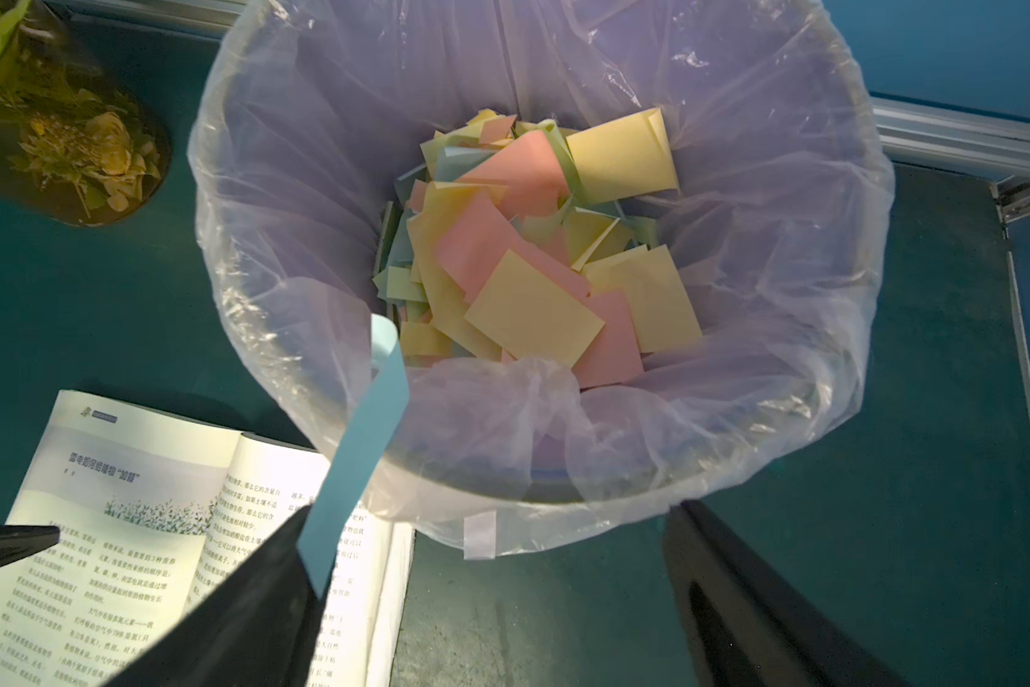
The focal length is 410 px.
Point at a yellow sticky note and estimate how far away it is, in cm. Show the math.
Location: (526, 313)
Endpoints: (486, 283), (581, 355)
Span in the image = sqrt((581 - 486)^2 + (355 - 283)^2) = 119 px
True span: about 7.1 cm
Depth = focal length * true span / span in the image = 410 * 7.1 / 119 = 24.5 cm
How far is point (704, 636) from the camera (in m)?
0.079
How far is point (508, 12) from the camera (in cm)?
23.1
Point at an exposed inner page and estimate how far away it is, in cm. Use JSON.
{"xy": [124, 478], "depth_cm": 36.4}
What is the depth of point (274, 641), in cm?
7.7
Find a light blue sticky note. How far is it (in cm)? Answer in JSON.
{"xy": [321, 554], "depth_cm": 8.2}
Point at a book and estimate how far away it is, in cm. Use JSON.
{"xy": [165, 493], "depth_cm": 35.7}
